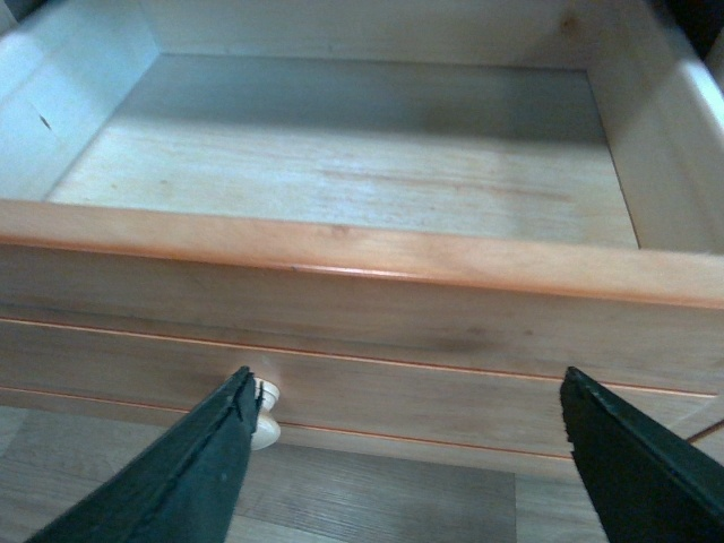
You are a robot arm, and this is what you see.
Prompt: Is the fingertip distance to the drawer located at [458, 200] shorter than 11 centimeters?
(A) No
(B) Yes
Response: A

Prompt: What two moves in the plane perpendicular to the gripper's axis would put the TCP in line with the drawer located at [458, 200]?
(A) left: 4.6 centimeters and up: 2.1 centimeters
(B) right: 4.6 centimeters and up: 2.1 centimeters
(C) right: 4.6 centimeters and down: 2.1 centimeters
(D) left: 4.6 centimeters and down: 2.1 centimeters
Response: C

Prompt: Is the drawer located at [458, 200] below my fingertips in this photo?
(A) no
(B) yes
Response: A

